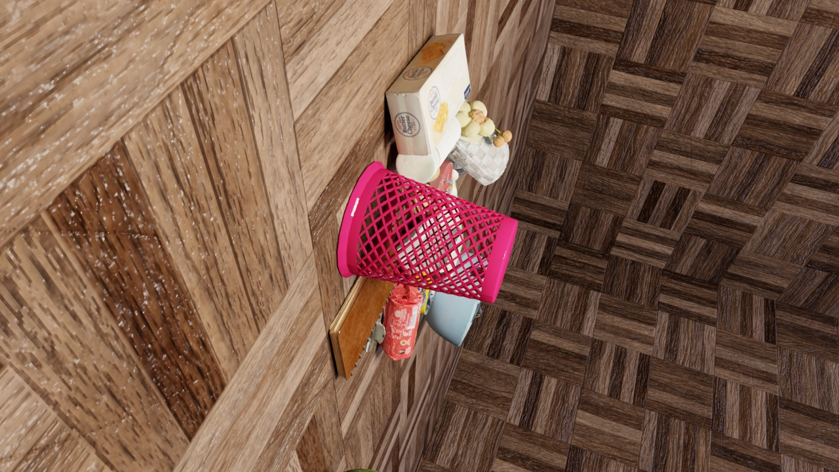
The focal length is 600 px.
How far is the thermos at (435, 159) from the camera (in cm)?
103.7
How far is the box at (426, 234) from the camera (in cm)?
121.8
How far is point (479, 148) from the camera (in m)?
1.15
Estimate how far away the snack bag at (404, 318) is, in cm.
124.1
